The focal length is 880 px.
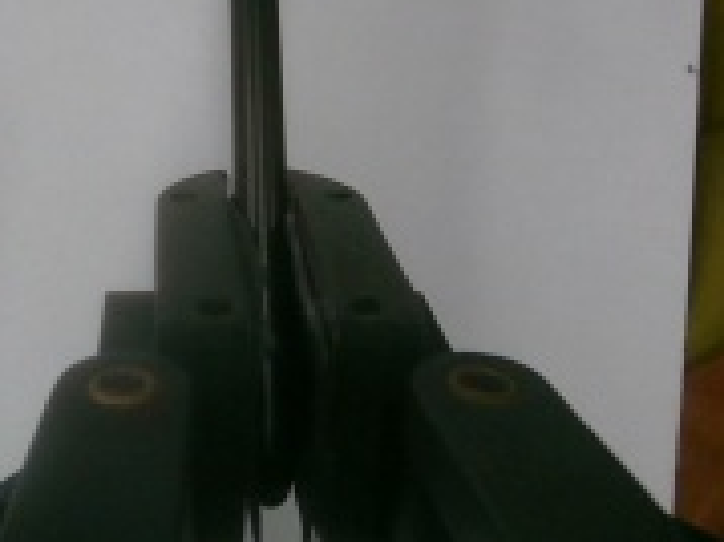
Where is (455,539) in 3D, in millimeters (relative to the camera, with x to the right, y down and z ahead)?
(6, 19, 66)

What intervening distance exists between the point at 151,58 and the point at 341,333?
0.124m

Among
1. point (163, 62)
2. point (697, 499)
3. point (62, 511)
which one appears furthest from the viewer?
point (697, 499)

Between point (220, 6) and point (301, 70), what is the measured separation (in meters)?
0.023

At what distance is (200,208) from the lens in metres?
0.102

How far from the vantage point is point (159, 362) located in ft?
0.240

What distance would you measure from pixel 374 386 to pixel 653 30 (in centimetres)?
18.4

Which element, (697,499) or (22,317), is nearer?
(22,317)

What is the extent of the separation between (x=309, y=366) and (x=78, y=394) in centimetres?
2.2

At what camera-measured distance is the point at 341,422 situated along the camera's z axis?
0.078 metres

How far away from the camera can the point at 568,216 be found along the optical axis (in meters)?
0.211

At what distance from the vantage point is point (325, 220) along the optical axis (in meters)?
0.096

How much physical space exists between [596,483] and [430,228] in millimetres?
135

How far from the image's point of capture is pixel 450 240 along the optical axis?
199 millimetres

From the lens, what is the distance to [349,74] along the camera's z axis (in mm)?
199

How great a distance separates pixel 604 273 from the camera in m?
0.212

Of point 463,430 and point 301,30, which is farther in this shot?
point 301,30

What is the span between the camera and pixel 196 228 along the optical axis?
0.312 feet

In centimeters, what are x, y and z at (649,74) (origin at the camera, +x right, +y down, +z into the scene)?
(6.8, -4.9, 23.0)

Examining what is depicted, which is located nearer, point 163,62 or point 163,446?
point 163,446

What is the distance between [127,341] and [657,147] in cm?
17.4

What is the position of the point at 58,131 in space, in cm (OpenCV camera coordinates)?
(-6.2, -2.9, 17.1)

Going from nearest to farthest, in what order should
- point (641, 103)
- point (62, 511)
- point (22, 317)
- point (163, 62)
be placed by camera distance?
1. point (62, 511)
2. point (22, 317)
3. point (163, 62)
4. point (641, 103)
